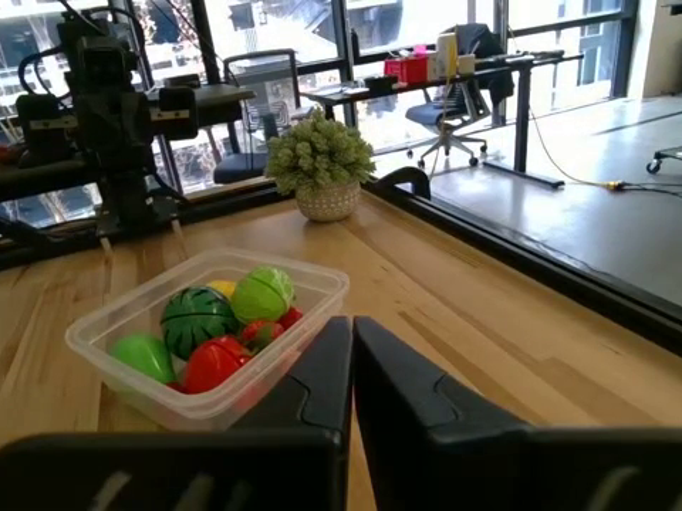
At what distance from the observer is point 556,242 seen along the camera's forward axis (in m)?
2.281

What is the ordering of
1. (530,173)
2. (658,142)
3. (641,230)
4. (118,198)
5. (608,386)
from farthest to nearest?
(658,142)
(530,173)
(641,230)
(118,198)
(608,386)

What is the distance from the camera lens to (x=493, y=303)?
433mm

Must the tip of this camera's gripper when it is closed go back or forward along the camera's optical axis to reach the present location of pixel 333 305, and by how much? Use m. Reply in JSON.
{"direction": "forward", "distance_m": 0.231}

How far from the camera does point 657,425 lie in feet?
0.974

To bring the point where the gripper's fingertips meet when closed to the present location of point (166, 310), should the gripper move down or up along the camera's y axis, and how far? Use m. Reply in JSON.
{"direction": "down", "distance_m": 0.024}

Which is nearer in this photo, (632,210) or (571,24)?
(632,210)

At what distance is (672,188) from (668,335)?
9.392 feet

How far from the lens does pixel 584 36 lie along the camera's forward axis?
4396 millimetres

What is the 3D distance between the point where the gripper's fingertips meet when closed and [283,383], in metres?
0.039

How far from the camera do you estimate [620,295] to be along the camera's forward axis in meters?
0.398

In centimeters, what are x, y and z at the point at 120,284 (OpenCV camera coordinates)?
(-26.6, 3.5, 54.1)

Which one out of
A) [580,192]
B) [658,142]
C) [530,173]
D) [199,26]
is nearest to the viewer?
[199,26]

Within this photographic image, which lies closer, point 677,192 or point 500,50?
point 677,192

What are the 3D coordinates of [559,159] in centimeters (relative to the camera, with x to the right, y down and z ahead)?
(150.5, -66.5, 333.4)

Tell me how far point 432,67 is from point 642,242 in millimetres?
1332

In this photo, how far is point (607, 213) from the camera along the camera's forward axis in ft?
8.180

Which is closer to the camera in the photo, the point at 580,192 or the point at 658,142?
the point at 580,192

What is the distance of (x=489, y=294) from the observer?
446 millimetres

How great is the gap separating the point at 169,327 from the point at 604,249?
2.252 m

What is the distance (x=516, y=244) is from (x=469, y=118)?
3143 millimetres

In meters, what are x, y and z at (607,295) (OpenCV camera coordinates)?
(0.220, 0.034, 0.400)

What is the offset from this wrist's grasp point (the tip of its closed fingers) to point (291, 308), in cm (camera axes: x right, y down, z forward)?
(-4.2, 2.3, 25.3)

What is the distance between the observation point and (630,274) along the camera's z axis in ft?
6.415

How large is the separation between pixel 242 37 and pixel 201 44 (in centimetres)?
145.8

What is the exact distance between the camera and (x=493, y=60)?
2692 mm

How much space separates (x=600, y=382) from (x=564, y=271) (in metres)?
0.133
